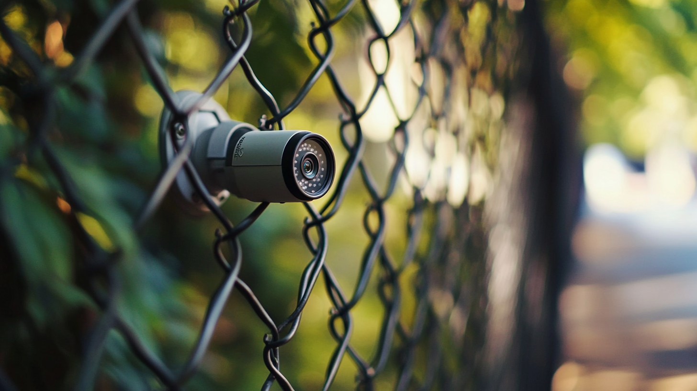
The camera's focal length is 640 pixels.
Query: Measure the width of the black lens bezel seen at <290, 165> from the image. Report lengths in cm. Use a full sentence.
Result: To fit around the black lens bezel seen at <290, 165>, the fingers should spread 5.2 centimetres.
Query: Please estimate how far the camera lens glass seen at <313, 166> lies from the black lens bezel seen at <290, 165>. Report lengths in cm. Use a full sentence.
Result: The straight-line distance between the camera lens glass seen at <313, 166> and the black lens bezel seen at <290, 165> is 4.0 centimetres.
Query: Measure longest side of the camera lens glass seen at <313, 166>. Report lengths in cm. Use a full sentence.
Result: The span of the camera lens glass seen at <313, 166> along its longest direction is 4.7 centimetres.
